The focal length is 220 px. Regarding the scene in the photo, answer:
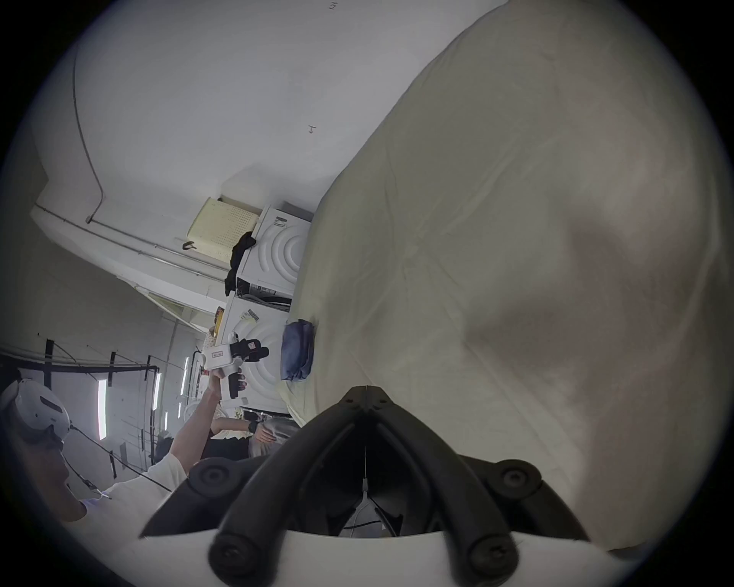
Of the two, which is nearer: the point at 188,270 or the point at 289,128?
the point at 289,128

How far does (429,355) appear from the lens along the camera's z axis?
0.20 metres

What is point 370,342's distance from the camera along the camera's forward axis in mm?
305

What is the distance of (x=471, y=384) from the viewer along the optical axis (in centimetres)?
15.3

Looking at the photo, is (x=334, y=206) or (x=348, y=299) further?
(x=334, y=206)

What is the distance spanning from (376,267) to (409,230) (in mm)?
85

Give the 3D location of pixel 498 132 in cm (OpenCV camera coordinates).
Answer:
(15.6, -19.1, 17.8)

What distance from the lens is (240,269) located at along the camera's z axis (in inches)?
42.51

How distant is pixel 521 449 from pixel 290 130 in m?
1.35

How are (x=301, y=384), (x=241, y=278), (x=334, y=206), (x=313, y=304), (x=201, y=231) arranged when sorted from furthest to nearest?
(x=201, y=231)
(x=241, y=278)
(x=334, y=206)
(x=313, y=304)
(x=301, y=384)

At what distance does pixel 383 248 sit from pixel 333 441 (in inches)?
12.41

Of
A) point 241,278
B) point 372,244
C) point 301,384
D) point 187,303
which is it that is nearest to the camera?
point 372,244

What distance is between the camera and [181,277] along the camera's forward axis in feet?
5.13

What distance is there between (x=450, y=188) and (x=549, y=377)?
0.761ft

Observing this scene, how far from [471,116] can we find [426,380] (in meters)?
0.36

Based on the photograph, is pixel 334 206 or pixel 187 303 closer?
pixel 334 206

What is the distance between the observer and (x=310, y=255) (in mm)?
949

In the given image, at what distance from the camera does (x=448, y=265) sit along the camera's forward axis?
0.704 ft

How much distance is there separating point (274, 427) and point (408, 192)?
3.496 ft

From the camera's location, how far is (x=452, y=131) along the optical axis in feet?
0.86

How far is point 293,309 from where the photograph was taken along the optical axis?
3.185 ft

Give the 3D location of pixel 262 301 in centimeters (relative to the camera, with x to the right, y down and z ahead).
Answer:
(-59.9, 4.5, 115.4)

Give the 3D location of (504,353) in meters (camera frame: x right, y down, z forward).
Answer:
(0.102, 0.044, 0.138)
